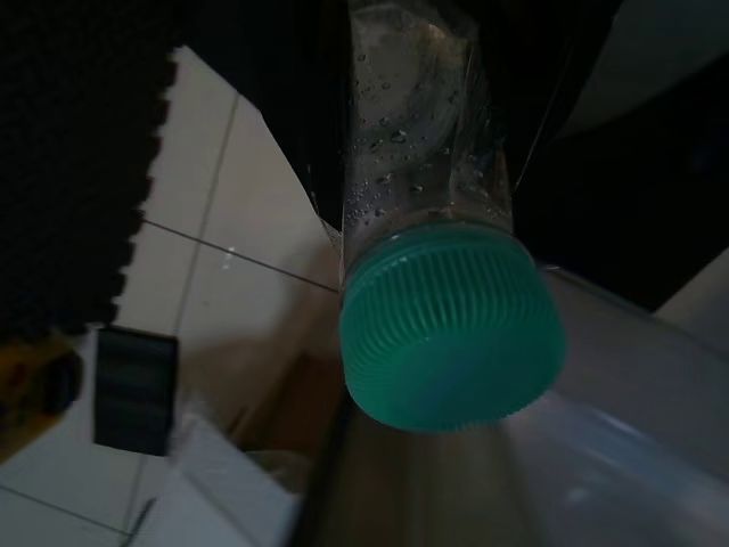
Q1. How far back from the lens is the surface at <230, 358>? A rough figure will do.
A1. About 76 centimeters.

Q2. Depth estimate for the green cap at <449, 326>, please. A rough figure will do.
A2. 6 centimeters, roughly.

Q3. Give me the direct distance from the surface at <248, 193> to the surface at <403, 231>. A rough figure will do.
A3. I'd say 66 centimeters.

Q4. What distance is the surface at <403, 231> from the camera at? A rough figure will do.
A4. About 6 centimeters from the camera.

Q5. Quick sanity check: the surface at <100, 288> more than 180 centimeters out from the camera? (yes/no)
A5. No

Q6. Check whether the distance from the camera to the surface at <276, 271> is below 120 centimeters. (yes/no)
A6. Yes

